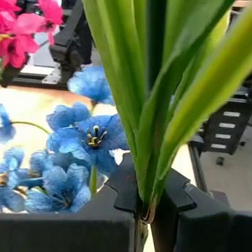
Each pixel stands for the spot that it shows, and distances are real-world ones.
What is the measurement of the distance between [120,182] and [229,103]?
733 millimetres

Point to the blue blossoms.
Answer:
[83,136]

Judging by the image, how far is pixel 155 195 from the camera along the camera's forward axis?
7.6 cm

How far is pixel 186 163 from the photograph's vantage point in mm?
515

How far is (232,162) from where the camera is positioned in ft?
5.803

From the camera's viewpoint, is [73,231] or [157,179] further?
[157,179]

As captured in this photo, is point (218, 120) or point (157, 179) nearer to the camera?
point (157, 179)

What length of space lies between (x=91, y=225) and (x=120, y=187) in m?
0.037

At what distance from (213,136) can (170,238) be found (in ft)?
2.515

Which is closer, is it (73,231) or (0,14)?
(73,231)

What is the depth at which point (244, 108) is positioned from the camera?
72.8cm

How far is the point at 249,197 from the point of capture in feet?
4.883

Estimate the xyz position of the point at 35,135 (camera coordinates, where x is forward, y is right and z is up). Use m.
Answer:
(0.542, -0.221, -0.023)

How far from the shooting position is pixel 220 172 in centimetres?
166.2

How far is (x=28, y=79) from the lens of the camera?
778mm

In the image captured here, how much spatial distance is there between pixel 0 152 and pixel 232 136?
2.284ft

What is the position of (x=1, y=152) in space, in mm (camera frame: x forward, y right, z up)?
(484, -273, -58)

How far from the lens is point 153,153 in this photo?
7.1 cm
